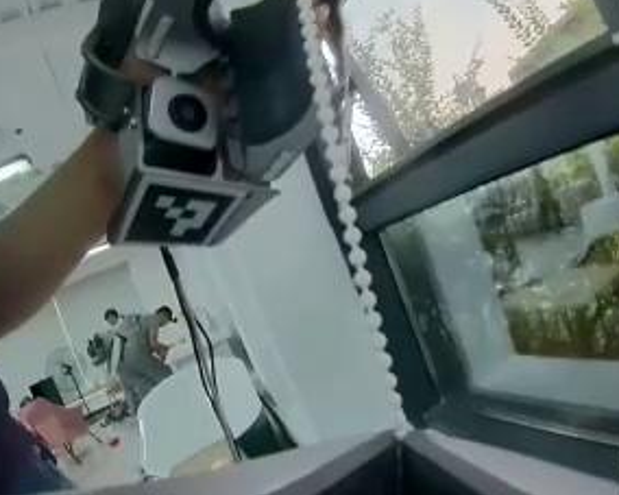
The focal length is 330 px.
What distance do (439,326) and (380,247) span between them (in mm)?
299

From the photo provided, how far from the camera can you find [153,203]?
151 millimetres

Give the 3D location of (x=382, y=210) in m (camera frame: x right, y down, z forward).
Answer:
(0.158, -0.083, 0.711)

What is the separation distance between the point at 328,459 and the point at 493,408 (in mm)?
846

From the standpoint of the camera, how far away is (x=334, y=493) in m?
0.07

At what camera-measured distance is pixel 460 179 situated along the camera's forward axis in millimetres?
486

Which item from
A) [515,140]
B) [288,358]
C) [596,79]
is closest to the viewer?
[596,79]

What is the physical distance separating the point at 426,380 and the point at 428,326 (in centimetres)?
16.1

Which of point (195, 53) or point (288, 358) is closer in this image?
point (195, 53)

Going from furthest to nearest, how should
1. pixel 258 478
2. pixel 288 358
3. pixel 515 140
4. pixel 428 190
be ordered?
pixel 288 358
pixel 428 190
pixel 515 140
pixel 258 478

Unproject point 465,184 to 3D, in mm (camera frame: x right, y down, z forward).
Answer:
(244, -106, 481)

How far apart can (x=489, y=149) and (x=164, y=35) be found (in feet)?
1.40

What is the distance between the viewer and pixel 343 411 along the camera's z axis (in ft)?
2.49

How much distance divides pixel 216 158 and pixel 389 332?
2.542ft

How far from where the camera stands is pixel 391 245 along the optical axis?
88.4cm

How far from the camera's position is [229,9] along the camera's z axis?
0.497 ft

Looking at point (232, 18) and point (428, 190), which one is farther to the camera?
point (428, 190)

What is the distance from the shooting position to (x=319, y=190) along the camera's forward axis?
84.4 centimetres

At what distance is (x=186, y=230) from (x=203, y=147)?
0.05m

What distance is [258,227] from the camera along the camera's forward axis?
30.69 inches

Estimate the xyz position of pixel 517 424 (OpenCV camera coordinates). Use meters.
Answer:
(0.462, 0.416, 0.592)

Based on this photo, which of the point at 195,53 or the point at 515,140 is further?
the point at 515,140

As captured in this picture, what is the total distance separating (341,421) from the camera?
751mm
